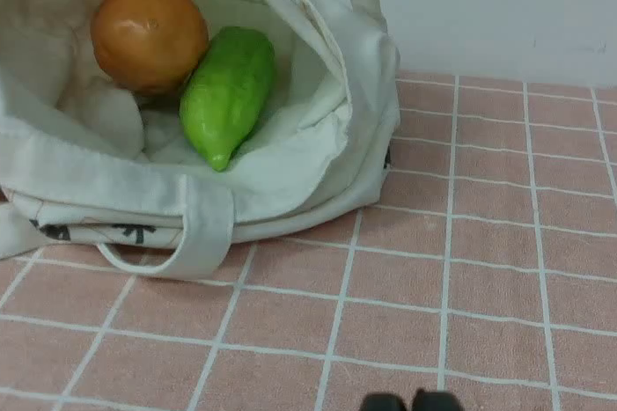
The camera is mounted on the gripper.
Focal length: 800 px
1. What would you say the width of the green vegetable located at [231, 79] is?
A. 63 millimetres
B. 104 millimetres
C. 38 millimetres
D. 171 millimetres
C.
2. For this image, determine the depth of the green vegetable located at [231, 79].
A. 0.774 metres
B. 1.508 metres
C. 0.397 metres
C.
